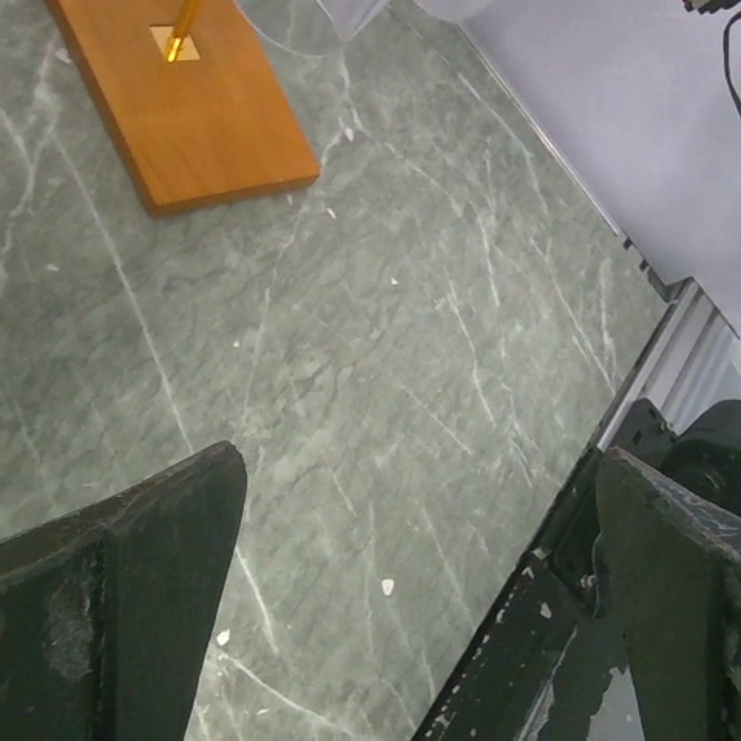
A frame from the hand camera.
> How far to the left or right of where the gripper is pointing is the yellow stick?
164 mm to the left.
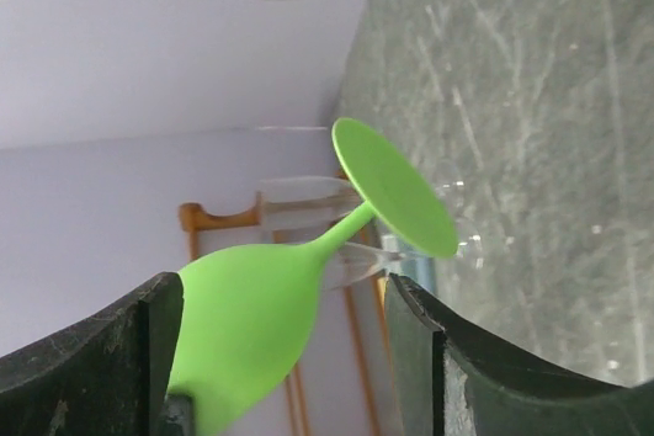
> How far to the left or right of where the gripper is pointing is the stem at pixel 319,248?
12 mm to the right.
